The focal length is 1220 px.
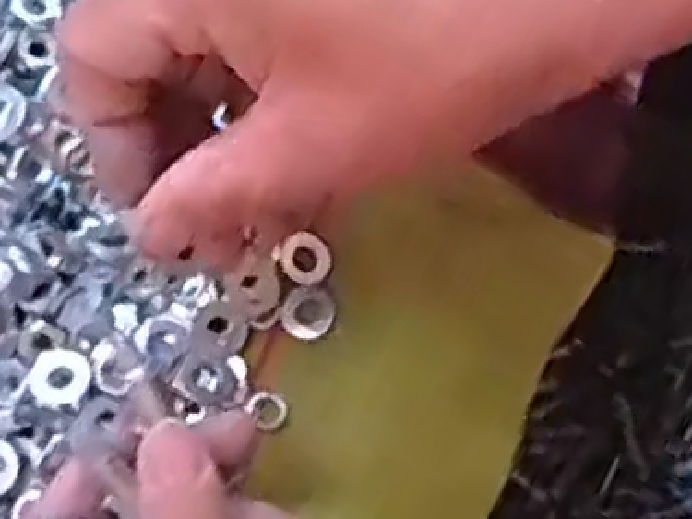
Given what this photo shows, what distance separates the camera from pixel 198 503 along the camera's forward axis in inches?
12.08

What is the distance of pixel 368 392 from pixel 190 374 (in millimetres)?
54

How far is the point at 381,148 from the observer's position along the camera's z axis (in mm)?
283

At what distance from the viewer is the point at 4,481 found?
36.2cm

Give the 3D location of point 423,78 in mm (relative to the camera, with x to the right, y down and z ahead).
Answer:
(17, -41, 275)

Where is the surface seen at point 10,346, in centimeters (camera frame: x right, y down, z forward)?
(-9.9, 2.6, 37.0)

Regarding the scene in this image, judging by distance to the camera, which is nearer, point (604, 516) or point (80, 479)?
point (80, 479)

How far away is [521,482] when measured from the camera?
0.779 meters

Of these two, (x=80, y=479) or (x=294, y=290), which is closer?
(x=80, y=479)

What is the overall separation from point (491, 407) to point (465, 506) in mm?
32

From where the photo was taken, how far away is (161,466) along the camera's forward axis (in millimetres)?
311

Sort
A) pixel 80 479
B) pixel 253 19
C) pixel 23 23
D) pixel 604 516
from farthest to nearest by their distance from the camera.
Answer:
pixel 604 516 → pixel 23 23 → pixel 80 479 → pixel 253 19

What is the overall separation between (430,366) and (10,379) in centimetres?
12.6

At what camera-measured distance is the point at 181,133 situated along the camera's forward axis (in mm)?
332

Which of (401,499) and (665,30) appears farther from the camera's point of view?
(401,499)

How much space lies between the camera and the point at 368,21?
0.268 m

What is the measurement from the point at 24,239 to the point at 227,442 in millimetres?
92

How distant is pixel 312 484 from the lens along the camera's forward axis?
1.220 ft

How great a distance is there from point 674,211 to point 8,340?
21.89 inches

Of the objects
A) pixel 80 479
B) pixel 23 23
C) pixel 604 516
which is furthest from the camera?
pixel 604 516

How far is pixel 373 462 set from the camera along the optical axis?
378 mm

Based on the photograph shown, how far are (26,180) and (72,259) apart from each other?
0.089ft

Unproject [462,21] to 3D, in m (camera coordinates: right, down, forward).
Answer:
(0.026, -0.053, 0.272)
